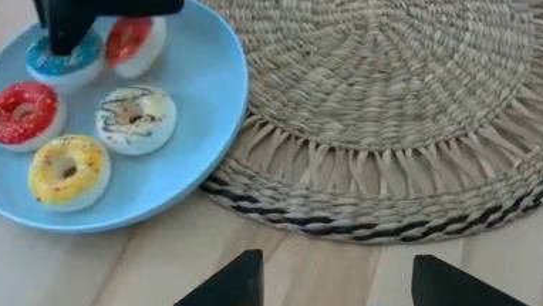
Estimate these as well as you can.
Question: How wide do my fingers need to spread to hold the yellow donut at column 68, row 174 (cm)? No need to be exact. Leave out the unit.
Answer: 5

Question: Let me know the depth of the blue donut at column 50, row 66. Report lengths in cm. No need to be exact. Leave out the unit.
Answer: 30

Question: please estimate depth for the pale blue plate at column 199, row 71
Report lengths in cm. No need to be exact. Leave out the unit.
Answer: 31

